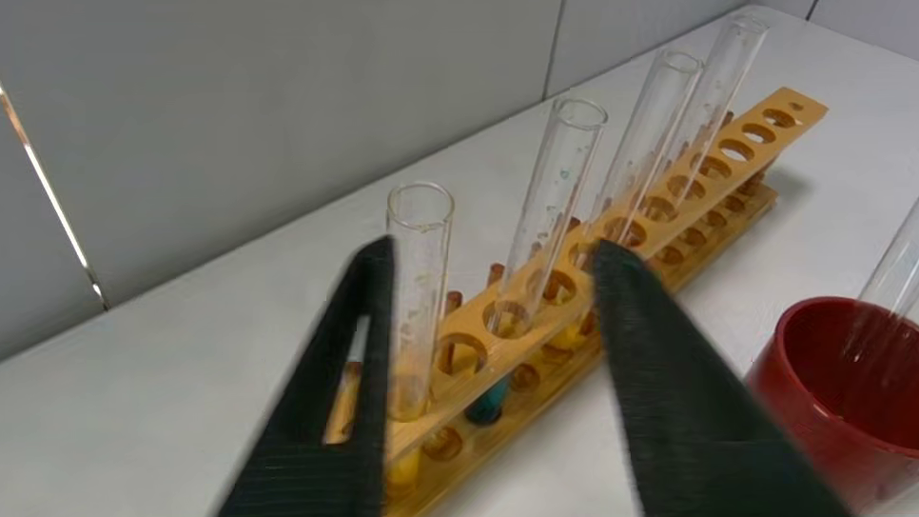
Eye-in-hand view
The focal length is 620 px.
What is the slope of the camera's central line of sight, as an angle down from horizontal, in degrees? 44
